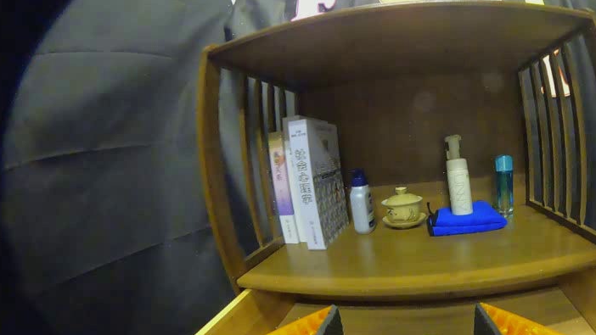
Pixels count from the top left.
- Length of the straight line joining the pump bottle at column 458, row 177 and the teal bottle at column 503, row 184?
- The distance of the pump bottle at column 458, row 177 from the teal bottle at column 503, row 184 is about 9.1 cm.
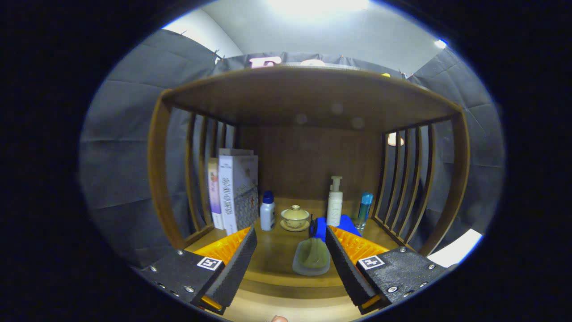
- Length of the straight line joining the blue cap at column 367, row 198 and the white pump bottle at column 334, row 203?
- The distance of the blue cap at column 367, row 198 from the white pump bottle at column 334, row 203 is about 9.9 cm.
